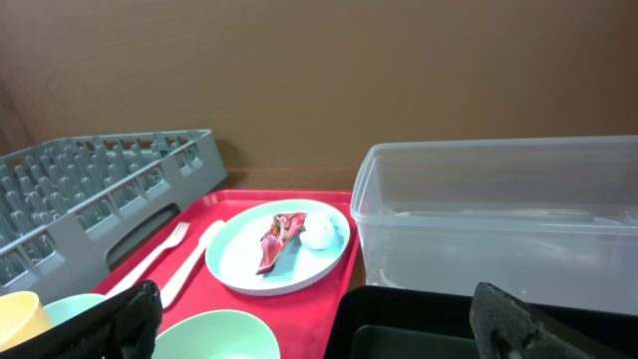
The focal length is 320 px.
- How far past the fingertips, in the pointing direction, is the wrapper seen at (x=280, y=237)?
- About 285mm, forward only.
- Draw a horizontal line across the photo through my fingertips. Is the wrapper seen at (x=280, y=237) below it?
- No.
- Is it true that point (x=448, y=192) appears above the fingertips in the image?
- Yes.
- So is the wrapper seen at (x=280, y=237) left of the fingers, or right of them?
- Going by the photo, left.
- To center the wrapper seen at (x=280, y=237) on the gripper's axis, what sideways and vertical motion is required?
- It's 49mm left and 178mm down.
